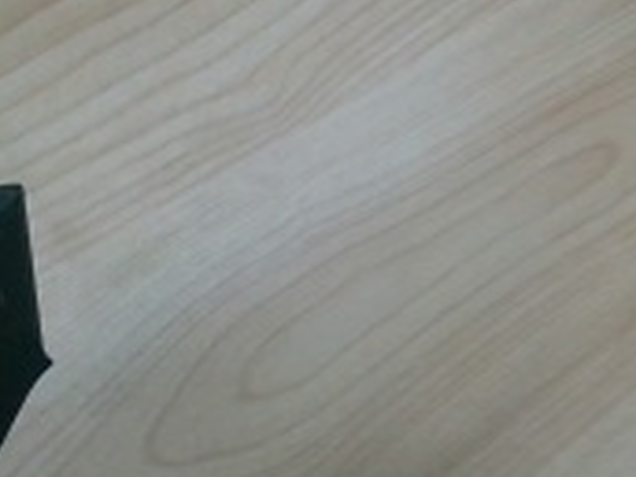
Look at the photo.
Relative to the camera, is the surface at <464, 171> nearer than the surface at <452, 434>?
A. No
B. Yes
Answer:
A. No
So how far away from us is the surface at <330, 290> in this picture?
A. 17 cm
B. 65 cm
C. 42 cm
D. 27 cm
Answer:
A. 17 cm
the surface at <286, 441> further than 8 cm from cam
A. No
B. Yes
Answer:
B. Yes
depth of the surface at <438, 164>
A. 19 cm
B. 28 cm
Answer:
A. 19 cm
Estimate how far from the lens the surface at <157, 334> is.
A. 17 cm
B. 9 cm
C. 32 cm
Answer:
A. 17 cm
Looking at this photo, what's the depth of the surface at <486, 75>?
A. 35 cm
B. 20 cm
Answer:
B. 20 cm
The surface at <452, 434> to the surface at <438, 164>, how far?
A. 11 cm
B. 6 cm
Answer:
B. 6 cm
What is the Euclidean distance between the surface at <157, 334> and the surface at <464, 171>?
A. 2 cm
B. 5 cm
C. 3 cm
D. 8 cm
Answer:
D. 8 cm
